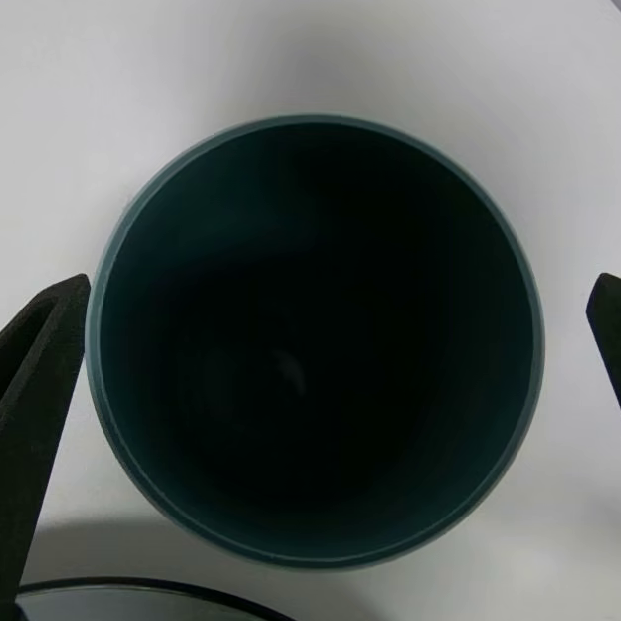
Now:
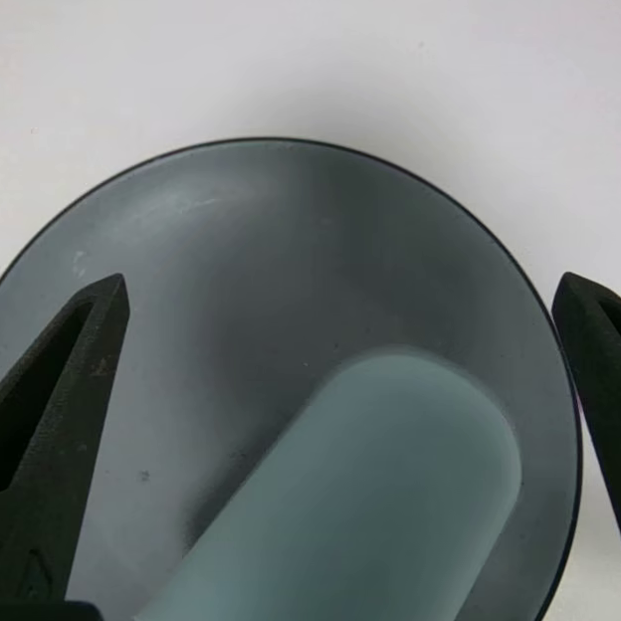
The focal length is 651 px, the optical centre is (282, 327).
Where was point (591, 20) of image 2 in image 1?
out of view
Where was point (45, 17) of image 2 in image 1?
out of view
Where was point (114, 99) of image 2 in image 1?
hidden
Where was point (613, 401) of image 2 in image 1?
on the gripper
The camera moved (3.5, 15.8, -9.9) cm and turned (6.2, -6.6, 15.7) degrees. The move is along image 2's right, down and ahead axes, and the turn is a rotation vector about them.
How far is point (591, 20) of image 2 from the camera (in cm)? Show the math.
Same point in image 1: out of view, so can't triangulate
Depth ~ 31.8 cm
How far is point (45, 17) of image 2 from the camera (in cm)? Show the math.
Same point in image 1: out of view, so can't triangulate
Depth ~ 31.5 cm
